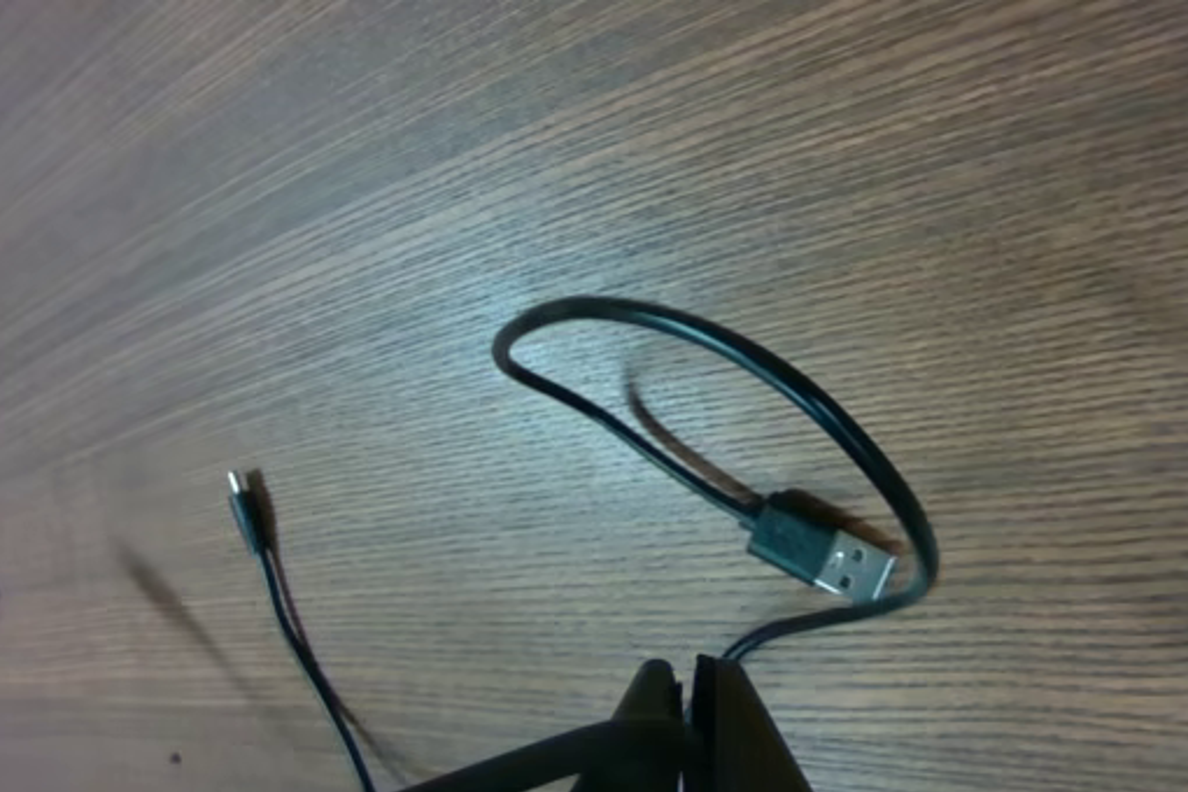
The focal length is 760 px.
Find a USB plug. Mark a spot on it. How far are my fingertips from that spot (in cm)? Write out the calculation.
Where the fingertips would meet: pixel (694, 695), depth: about 9.5 cm
USB plug: pixel (800, 543), depth: about 16.1 cm
Forward = object depth - fingertip depth = 16.1 - 9.5 = 6.6 cm
Right of the fingertips: about 2.2 cm
Down from the fingertips: about -0.8 cm
Distance = sqrt(forward^2 + right^2 + down^2) = sqrt(6.6^2 + 2.2^2 + (-0.8)^2) = 7.0 cm
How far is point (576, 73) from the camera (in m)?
0.180
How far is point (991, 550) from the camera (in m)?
0.146
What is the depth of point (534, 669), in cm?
20.4
